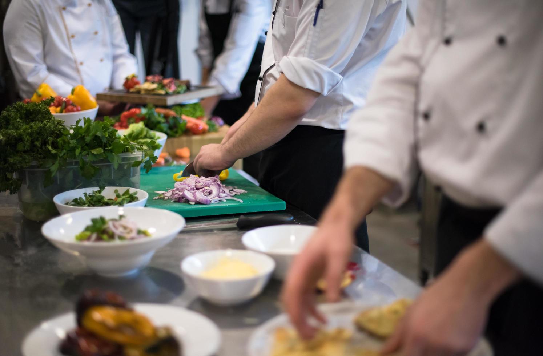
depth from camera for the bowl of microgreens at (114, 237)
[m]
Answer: Around 1.31 meters
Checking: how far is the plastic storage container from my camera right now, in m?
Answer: Around 1.62 meters
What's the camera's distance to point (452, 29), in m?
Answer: Around 1.20 meters
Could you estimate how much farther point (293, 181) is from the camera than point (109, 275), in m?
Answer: Around 0.50 meters
